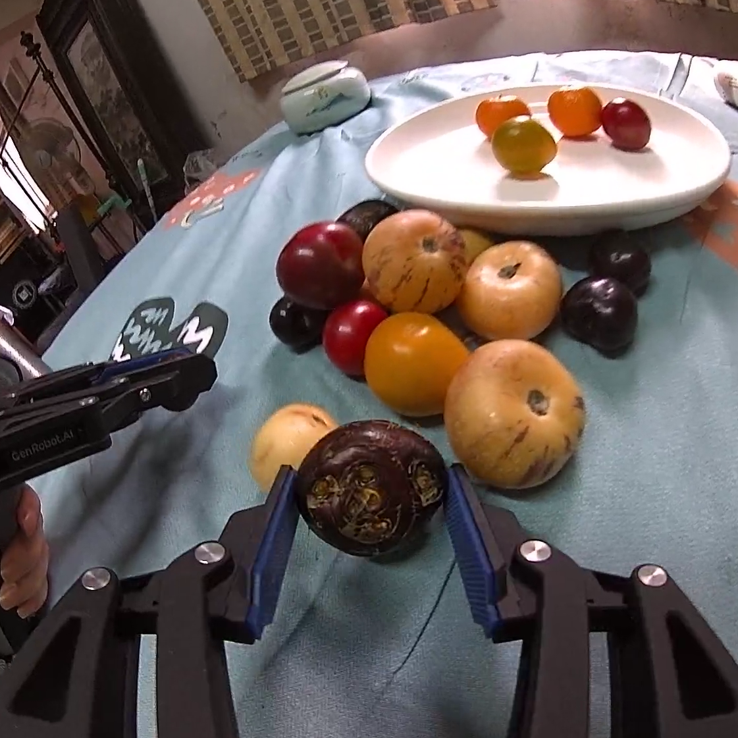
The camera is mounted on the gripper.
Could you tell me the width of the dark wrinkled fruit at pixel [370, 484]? Around 3.8 centimetres.
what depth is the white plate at Around 28.2 centimetres.
